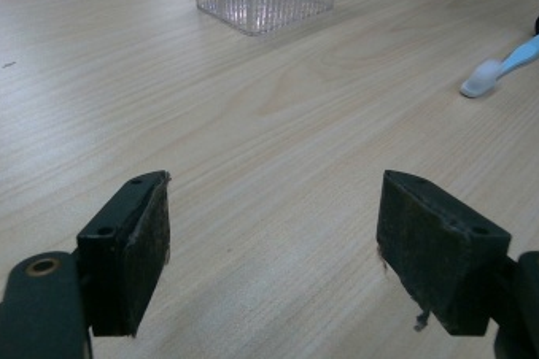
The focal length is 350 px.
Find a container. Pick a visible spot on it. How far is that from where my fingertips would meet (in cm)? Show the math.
Where the fingertips would meet: pixel (275, 191), depth ≈ 11.4 cm
Container: pixel (259, 5), depth ≈ 25.1 cm
Ahead = object depth − fingertip depth = 25.1 − 11.4 = 13.7 cm
Right of the fingertips ≈ 0.0 cm
Down from the fingertips ≈ -12.6 cm
Distance = √(ahead² + right² + down²) = √(13.7² + 0.0² + (-12.6)²) = 18.6 cm
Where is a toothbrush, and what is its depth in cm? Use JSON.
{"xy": [493, 69], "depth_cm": 21.5}
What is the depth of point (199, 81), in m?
0.220
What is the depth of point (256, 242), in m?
0.139
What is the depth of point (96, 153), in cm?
17.2
